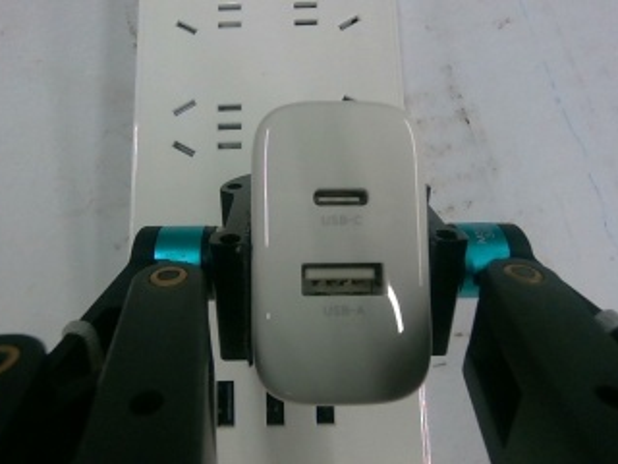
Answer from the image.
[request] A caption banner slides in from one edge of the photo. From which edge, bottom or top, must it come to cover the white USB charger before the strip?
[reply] bottom
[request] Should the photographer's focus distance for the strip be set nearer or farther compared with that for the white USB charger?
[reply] farther
